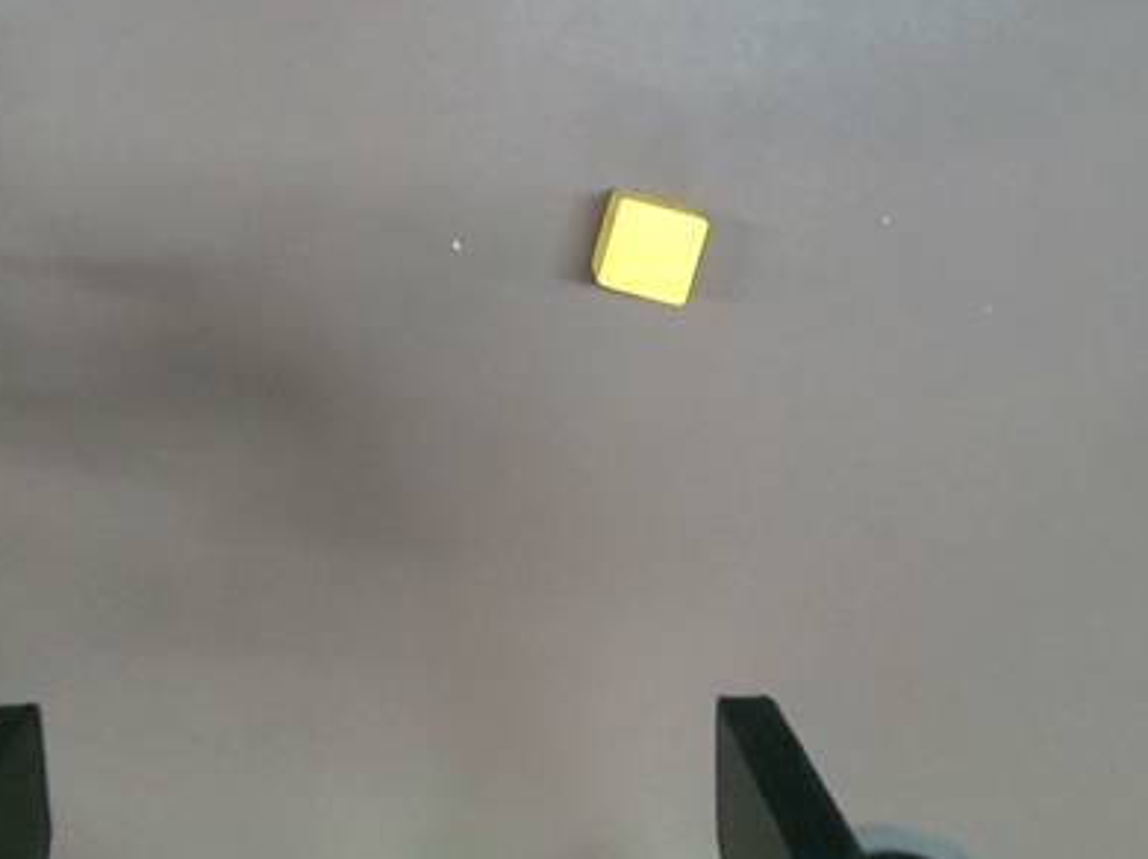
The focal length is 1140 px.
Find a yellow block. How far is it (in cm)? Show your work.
Pixel: (649, 245)
Edges: (602, 235), (699, 261)
Size in pixels = √((699 − 602)² + (261 − 235)²) = 100 px
True size ≈ 5.4 cm
Distance from the camera = focal length × true size / size in pixels = 1140 × 5.4 / 100 = 61.6 cm
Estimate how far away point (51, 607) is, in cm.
74.2
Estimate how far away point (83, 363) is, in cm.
70.3
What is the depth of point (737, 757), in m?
0.136
